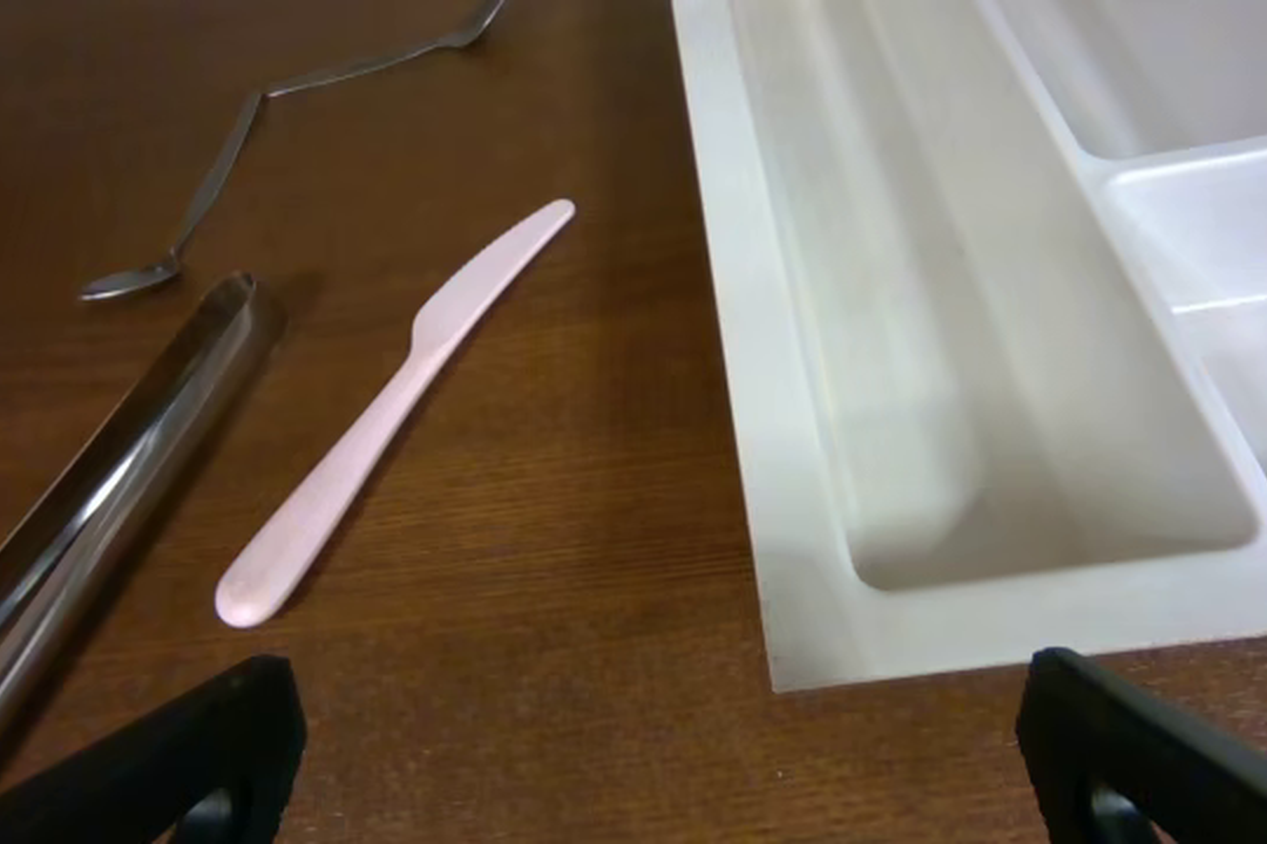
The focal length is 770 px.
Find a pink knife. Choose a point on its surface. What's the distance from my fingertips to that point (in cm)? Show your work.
Where the fingertips would meet: at (659, 693), depth ≈ 9.5 cm
Pink knife: at (259, 582), depth ≈ 21.5 cm
Forward = object depth - fingertip depth = 21.5 - 9.5 = 12.0 cm
Right of the fingertips ≈ -11.5 cm
Down from the fingertips ≈ 1.1 cm
Distance = √(forward² + right² + down²) = √(12.0² + (-11.5)² + 1.1²) = 16.7 cm
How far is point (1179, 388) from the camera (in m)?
0.160
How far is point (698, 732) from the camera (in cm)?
18.1
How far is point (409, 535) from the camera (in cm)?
22.0
